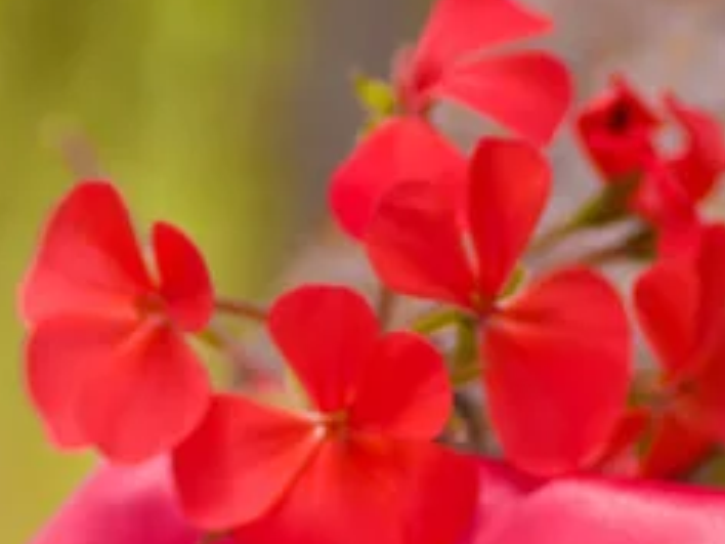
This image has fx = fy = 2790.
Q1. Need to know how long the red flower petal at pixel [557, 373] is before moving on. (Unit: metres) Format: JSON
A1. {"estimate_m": 0.020}

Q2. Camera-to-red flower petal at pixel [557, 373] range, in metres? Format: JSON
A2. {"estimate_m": 0.278}

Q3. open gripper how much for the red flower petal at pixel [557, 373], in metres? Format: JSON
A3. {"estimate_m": 0.015}

